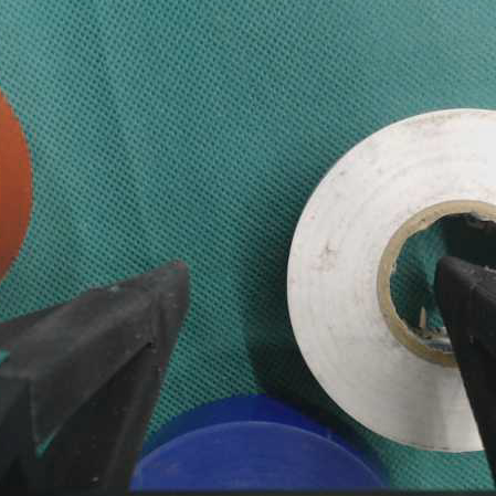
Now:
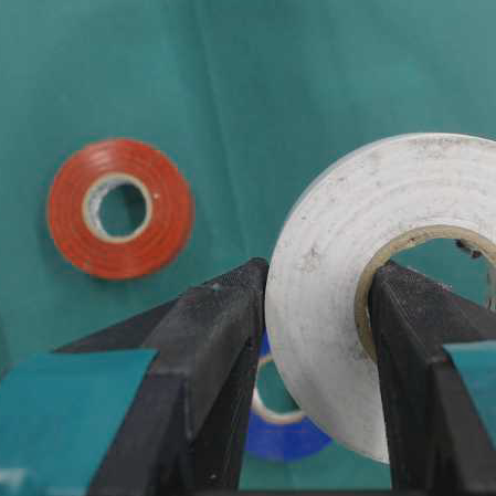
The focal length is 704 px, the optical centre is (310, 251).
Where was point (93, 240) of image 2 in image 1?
out of view
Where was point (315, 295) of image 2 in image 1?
moved
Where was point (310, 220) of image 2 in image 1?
moved
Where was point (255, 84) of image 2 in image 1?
out of view
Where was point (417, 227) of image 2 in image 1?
moved
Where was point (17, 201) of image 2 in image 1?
out of view
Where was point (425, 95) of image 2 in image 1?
out of view
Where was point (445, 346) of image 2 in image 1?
on the gripper
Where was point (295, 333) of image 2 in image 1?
moved
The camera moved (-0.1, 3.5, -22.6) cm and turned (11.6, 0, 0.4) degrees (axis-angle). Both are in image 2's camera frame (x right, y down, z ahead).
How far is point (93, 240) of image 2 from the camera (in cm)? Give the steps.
Same point in image 1: out of view, so can't triangulate
Depth by eye: about 37.4 cm
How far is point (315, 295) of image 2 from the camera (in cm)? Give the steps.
Same point in image 1: it moved, so can't triangulate
Depth by eye: about 15.0 cm
